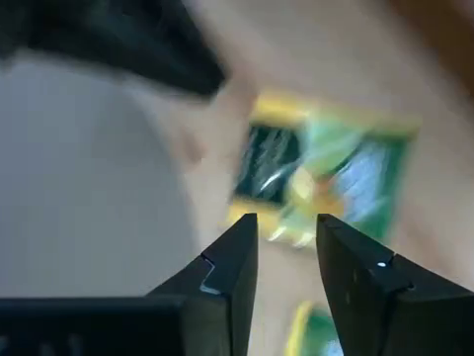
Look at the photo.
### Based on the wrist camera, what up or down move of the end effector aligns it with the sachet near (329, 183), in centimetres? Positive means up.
0.3

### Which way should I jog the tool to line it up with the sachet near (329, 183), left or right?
right

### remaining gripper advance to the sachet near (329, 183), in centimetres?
3.8

